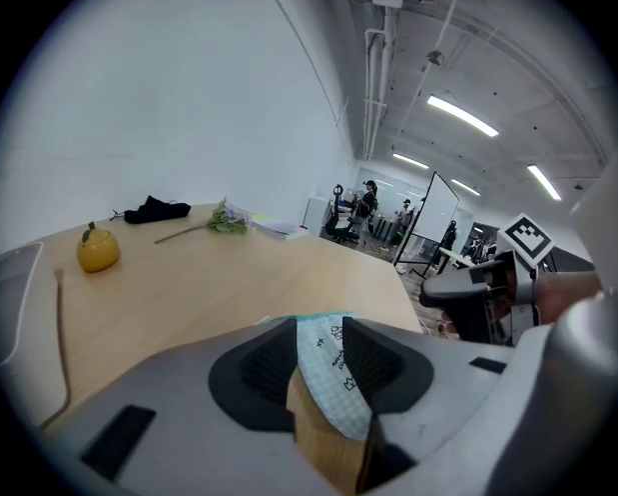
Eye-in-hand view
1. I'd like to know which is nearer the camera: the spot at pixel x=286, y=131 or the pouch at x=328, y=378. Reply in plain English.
Comparing the spot at pixel x=286, y=131 with the pouch at x=328, y=378, the nearer to the camera is the pouch at x=328, y=378.
